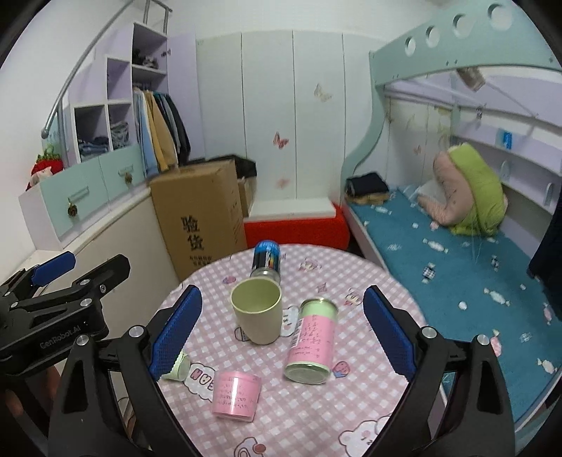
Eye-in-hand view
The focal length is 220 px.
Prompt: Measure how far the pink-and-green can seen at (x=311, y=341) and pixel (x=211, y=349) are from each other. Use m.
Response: approximately 0.186 m

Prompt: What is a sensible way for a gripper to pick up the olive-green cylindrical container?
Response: Close the fingers gently around its sides and lift it straight up, keeping it upright so it doesn't knock its neighbours.

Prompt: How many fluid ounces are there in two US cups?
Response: Two US cups hold 16 US fluid ounces.

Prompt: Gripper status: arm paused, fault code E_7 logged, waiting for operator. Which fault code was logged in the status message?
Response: The logged fault code is E_7.

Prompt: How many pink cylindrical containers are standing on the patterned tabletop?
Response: There are two pink cylindrical containers on the tabletop.

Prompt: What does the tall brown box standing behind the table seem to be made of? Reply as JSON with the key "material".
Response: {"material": "cardboard"}

